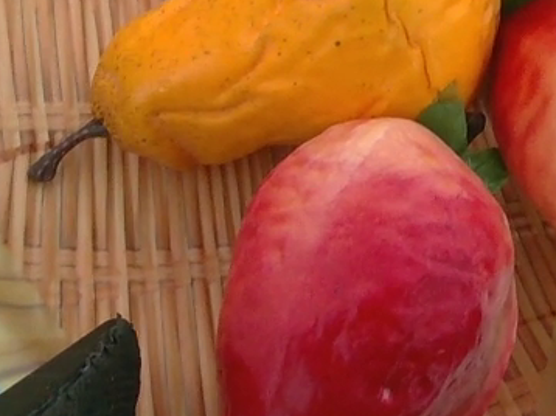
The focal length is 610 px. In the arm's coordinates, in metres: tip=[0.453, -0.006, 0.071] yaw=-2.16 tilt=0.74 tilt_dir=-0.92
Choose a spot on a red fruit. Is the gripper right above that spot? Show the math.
Red fruit: pixel (368, 315)
Where the gripper would land: (352, 350)
Gap right in the image ≈ -0.002 m
Gap up in the image ≈ 0.006 m
Image right, in the arm's axes = (cos(yaw), sin(yaw)) = (cos(-2.16), sin(-2.16)) = (-0.556, -0.831)
Image up, in the arm's axes = (-sin(yaw), cos(yaw)) = (0.831, -0.556)
Move = gap right × image right + gap up × image up = -0.002 × (-0.556, -0.831) + 0.006 × (0.831, -0.556) = (0.006, -0.002) m
Target = tip + move = (0.453, -0.006) + (0.006, -0.002) = (0.459, -0.008) m
Length of the move = √(0.006² + (-0.002)²) = 0.006 m
Lined up (within 0.02 m)? 0.006 < 0.02, so yes
